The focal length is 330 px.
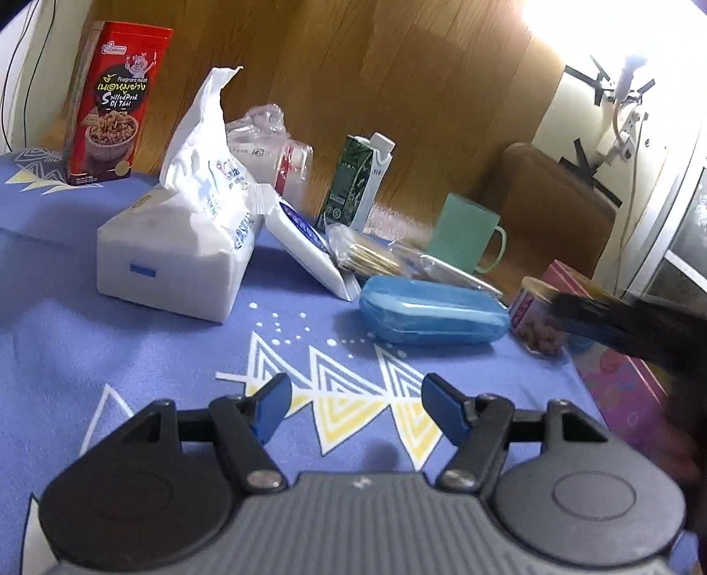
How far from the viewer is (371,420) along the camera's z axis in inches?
6.09

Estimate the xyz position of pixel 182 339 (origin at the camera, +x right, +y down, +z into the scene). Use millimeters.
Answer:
(-92, 19, 149)

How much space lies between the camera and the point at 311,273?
236mm

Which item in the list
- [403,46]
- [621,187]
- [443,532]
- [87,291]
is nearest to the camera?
[443,532]

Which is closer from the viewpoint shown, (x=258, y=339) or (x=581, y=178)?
(x=258, y=339)

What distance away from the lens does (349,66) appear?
0.354 meters

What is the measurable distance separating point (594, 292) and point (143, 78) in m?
0.690

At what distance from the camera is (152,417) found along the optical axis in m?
0.077

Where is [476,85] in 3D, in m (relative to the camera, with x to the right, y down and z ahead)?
(0.166, -0.313, 0.379)

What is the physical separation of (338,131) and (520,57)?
31.0 cm

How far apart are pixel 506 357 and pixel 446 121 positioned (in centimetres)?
34.0

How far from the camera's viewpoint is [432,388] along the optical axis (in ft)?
0.397

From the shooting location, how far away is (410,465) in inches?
5.42

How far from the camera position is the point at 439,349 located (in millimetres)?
236

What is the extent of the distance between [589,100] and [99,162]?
73.5 centimetres

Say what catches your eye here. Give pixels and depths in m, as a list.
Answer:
- green mug (469, 239): 0.399 m
- green carton (358, 182): 0.340 m
- red tin (115, 106): 0.222 m
- smaller white pouch (305, 248): 0.226 m
- blue plastic case (431, 314): 0.215 m
- blue patterned cloth (133, 354): 0.127 m

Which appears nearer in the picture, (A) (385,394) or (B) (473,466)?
(B) (473,466)

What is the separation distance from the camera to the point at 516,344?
0.298 metres
